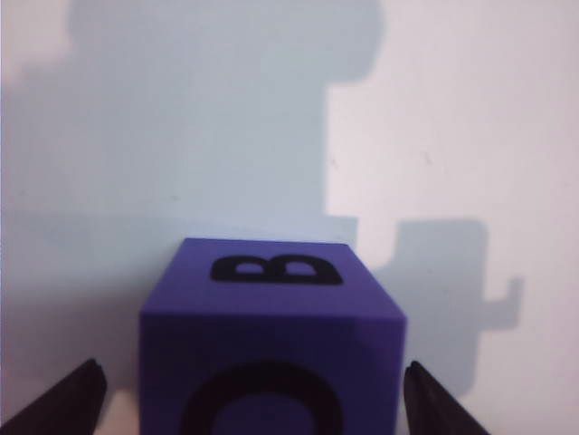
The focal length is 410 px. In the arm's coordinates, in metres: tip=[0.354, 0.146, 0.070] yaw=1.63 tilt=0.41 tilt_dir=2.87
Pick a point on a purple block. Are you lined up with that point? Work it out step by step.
Purple block: at (272, 336)
Spot straight below the gripper: (256, 376)
Gap right in the image ≈ 0.003 m
Gap up in the image ≈ 0.017 m
Image right, in the arm's axes = (cos(yaw), sin(yaw)) = (cos(1.63), sin(1.63)) = (-0.059, 0.998)
Image up, in the arm's axes = (-sin(yaw), cos(yaw)) = (-0.998, -0.059)
Move = gap right × image right + gap up × image up = 0.003 × (-0.059, 0.998) + 0.017 × (-0.998, -0.059) = (-0.017, 0.002) m
Goal = tip + move = (0.354, 0.146) + (-0.017, 0.002) = (0.337, 0.148) m
Distance to move = √((-0.017)² + 0.002²) = 0.017 m
Lined up (within 0.02 m)? 0.017 < 0.02, so yes
